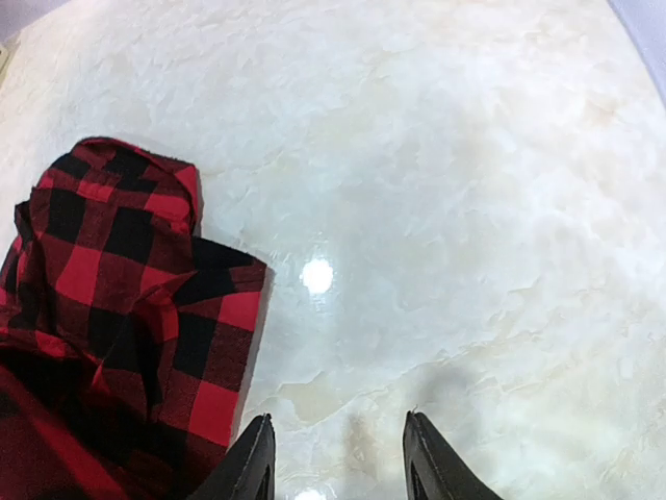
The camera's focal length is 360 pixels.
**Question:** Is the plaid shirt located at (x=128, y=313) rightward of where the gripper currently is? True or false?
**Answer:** false

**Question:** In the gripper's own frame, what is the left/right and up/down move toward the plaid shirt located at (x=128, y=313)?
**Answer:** left by 12.7 cm and down by 2.8 cm

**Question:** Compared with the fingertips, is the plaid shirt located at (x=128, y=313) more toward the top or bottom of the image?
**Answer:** top

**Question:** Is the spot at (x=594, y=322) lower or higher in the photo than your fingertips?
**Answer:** higher

